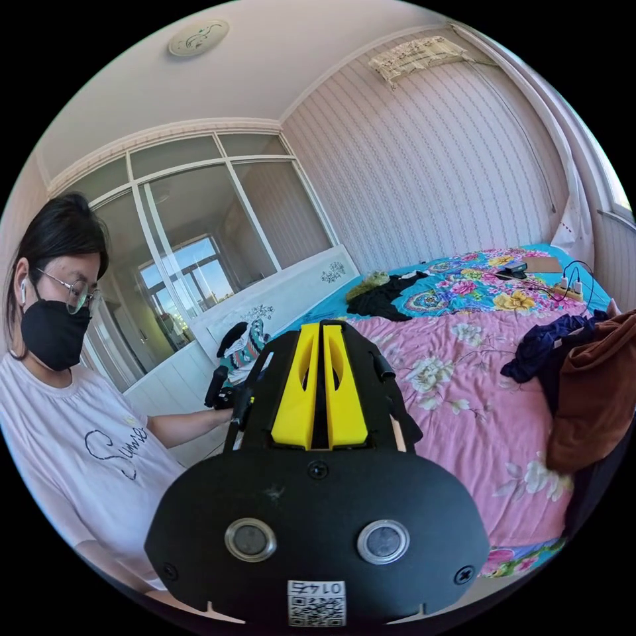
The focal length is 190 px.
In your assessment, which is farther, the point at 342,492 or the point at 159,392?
the point at 159,392

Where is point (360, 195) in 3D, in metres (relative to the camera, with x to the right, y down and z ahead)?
(0.555, -1.723, 2.092)

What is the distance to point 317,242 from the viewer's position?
265.2cm

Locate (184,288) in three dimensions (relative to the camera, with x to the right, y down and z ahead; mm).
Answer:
(-1301, -355, 1521)

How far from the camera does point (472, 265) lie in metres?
1.304

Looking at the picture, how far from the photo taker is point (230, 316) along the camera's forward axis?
1.711 m

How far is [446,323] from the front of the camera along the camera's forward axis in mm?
876

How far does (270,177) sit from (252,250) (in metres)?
1.209

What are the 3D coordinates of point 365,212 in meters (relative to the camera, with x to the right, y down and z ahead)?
(0.636, -1.520, 2.208)

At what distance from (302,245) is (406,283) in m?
1.558

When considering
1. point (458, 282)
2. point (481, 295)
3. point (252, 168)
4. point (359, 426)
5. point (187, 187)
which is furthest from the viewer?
point (252, 168)

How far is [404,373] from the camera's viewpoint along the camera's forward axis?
75.2cm

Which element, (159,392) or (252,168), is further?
(252,168)

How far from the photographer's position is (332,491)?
0.128ft

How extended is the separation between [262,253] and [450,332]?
2.038 meters

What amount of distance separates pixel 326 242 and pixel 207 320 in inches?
81.27

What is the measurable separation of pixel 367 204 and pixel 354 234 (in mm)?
503

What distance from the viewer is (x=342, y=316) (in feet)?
5.625

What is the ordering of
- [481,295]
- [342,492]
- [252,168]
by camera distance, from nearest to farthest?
[342,492] → [481,295] → [252,168]

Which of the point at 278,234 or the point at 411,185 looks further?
the point at 278,234

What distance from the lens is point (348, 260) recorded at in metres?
2.719

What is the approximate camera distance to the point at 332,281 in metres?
2.493

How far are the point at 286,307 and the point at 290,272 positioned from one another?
1.371ft
